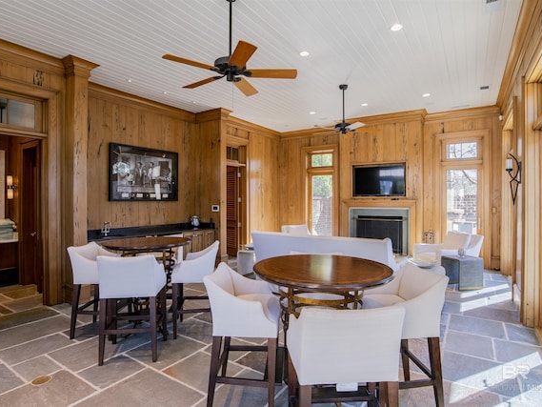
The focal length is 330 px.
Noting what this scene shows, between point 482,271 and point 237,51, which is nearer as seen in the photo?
point 237,51

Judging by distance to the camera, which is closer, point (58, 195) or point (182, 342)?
point (182, 342)

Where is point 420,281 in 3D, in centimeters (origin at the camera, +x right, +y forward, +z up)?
(100, 221, -52)

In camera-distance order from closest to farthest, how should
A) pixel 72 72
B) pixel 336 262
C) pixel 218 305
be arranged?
pixel 218 305 < pixel 336 262 < pixel 72 72

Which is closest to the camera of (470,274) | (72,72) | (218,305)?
(218,305)

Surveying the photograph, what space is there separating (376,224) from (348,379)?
6129mm

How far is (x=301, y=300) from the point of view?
79.9 inches

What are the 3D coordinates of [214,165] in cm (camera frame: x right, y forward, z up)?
(-113, 649, 76)

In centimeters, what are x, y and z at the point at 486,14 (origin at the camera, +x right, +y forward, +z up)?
(213, 329, 187)

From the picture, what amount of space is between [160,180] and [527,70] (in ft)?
17.9

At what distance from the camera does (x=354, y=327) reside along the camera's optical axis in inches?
59.8

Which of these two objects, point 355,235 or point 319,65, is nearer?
point 319,65

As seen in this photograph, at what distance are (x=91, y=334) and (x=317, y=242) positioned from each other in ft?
8.94

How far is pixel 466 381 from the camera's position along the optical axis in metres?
2.49

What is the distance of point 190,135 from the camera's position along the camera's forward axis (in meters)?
6.72

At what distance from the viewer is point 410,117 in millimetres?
6919

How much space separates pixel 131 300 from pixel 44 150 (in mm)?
2343

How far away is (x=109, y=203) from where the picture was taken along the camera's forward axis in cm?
526

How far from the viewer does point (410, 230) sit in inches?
275

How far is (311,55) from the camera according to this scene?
162 inches

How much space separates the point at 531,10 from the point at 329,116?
4.26 m

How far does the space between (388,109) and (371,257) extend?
4011 millimetres

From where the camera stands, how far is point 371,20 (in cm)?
334
